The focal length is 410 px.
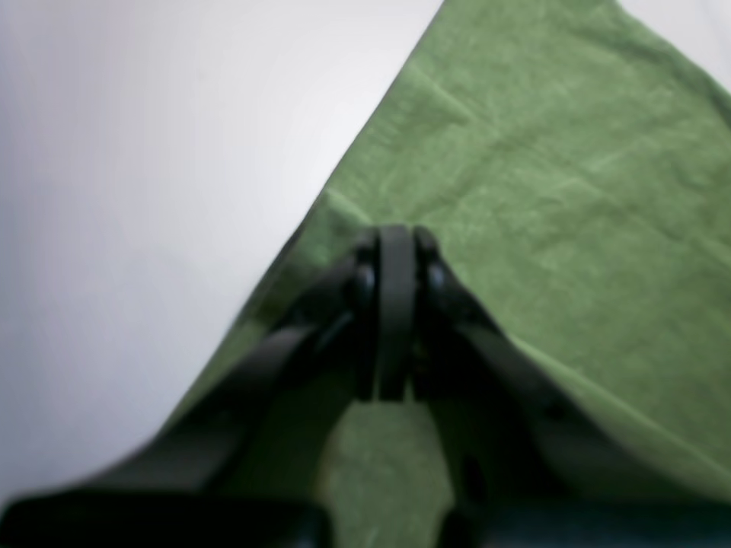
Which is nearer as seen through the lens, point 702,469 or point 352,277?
point 352,277

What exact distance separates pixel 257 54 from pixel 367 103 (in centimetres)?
5.5

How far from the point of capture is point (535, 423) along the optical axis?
2.37 inches

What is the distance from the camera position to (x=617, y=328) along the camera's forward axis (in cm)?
19.6

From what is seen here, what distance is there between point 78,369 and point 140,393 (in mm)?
26

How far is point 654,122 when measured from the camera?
0.216 meters

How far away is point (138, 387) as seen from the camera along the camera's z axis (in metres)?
0.170

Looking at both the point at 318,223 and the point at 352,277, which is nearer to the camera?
the point at 352,277

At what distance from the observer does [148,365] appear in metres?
0.171

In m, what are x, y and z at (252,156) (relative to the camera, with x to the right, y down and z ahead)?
(-0.050, -0.052, 0.188)

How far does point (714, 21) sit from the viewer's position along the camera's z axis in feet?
0.772

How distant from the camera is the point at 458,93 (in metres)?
0.204

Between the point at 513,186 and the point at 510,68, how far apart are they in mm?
64

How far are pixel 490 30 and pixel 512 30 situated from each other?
12 millimetres

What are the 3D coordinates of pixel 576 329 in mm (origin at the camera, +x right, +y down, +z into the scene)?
(101, 27, 193)

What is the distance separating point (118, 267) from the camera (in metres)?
0.175

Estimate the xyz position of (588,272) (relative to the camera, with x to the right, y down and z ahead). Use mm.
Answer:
(110, -1, 198)

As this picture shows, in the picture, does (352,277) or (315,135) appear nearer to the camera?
(352,277)

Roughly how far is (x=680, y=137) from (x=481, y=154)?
118 mm

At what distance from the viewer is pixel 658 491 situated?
49 millimetres

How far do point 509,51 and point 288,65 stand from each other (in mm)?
112
